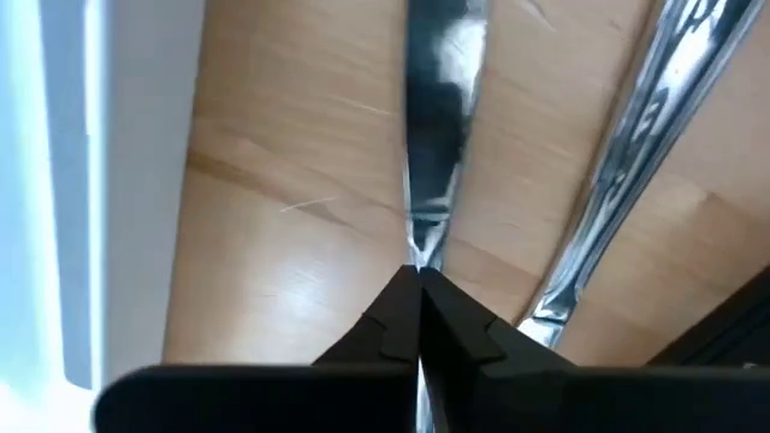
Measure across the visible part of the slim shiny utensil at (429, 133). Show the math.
Real span: about 1.7 cm
Edge pixels: (406, 132), (468, 135)
Span in the image = sqrt((468 - 406)^2 + (135 - 132)^2) = 62 px
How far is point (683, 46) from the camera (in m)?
0.090
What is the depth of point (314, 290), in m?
0.138
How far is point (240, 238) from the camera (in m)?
0.131
